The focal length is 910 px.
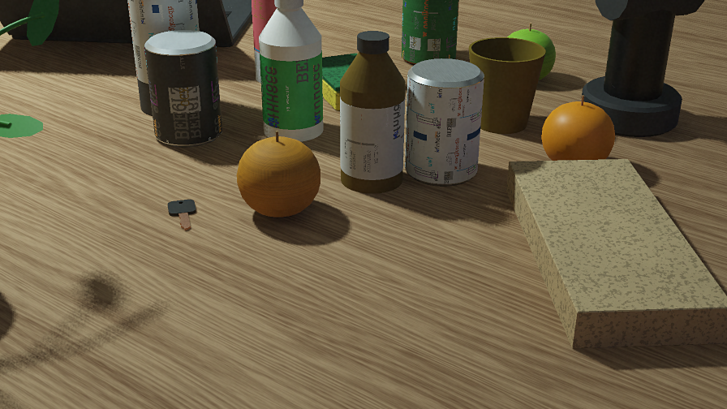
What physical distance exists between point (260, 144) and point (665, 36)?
46.7 cm

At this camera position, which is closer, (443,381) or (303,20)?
(443,381)

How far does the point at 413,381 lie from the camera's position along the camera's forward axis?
2.092 feet

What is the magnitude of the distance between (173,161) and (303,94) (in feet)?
0.505

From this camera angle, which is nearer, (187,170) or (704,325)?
(704,325)

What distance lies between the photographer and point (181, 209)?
33.49 inches

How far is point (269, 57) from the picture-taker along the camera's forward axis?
95.4 centimetres

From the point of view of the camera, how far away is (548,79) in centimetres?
116.7

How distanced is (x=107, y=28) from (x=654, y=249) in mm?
843

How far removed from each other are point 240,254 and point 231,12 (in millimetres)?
690

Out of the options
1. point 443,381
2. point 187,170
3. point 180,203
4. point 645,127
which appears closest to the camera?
point 443,381

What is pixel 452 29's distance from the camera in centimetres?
119.1

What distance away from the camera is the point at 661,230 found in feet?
2.495

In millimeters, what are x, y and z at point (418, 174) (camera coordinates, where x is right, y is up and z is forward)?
(54, 30, 902)

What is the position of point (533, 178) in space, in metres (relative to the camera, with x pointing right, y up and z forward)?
(0.158, 0.024, 0.843)

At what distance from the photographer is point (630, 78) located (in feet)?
3.283

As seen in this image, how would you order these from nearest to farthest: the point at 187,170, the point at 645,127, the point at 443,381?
the point at 443,381
the point at 187,170
the point at 645,127

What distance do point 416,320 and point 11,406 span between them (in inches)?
11.66

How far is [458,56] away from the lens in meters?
1.246

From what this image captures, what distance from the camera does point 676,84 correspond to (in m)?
1.154

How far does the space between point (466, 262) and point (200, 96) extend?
1.165ft

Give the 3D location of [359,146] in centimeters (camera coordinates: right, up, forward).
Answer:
(-0.3, 5.5, 86.6)
